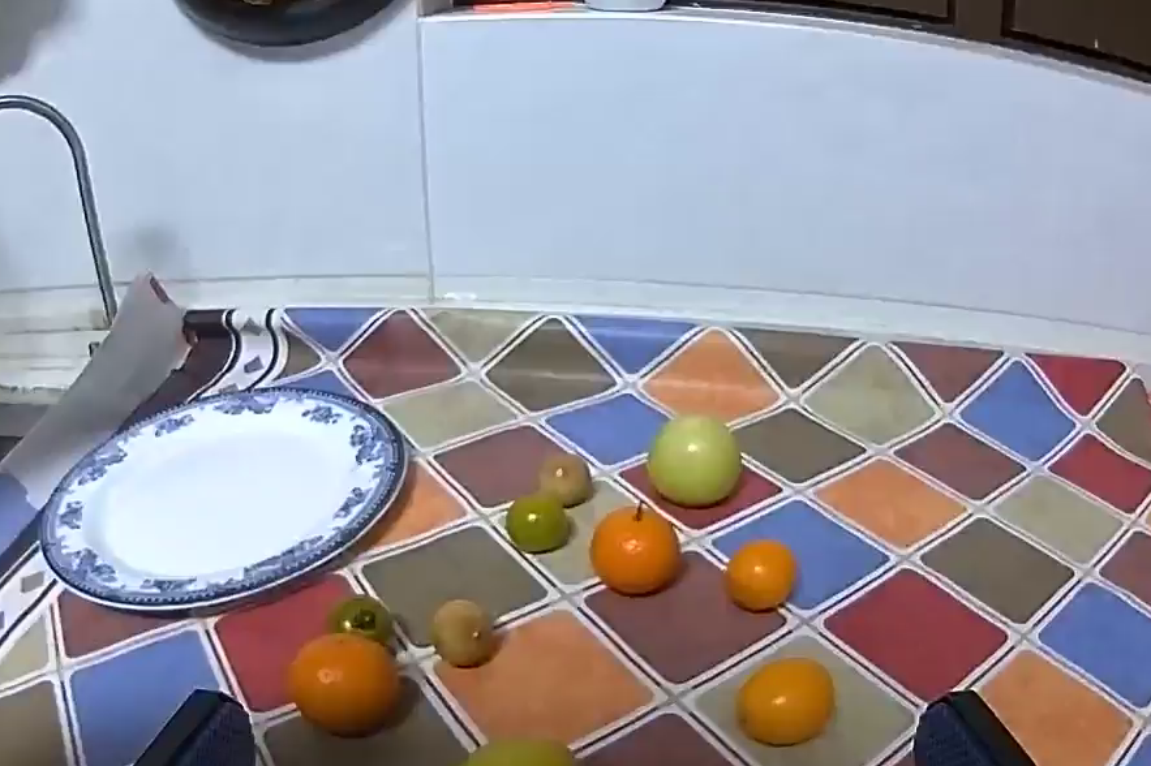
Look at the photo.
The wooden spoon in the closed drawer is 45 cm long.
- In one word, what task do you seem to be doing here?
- Sorting
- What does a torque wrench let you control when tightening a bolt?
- It lets you control how much turning force is applied to the bolt.
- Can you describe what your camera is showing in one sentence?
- Several orange, green and brownish round fruits are scattered on a counter with a colourful diamond pattern, beside an empty white plate with a blue patterned rim.
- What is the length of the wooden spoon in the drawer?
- 45 cm
- Teleop here, how wide is the thing @ (694, 460) so I can set the jaws, in cm? Answer in a sentence.
- In reality, the thing @ (694, 460) is 5.0 cm wide.
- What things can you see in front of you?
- Round fruits, a plate, a patterned counter, a curved metal tap, a white wall, gripper tips
